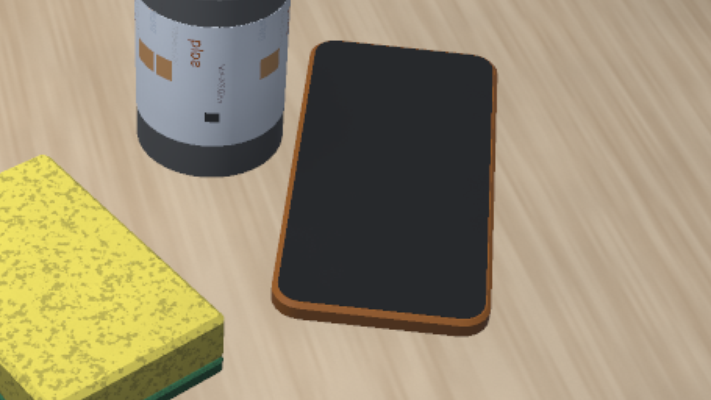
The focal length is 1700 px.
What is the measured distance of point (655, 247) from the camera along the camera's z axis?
2.025ft

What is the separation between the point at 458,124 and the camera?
650mm

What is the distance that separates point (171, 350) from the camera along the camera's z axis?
0.53m

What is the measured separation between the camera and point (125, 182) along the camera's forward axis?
62.3cm

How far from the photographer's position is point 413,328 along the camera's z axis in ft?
1.88

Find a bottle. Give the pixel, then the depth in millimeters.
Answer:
(211,24), 584 millimeters

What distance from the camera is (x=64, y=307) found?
0.54 m

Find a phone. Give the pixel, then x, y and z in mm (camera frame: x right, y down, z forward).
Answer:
[391, 191], at (13, -3, 617)

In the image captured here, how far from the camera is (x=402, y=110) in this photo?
2.147ft
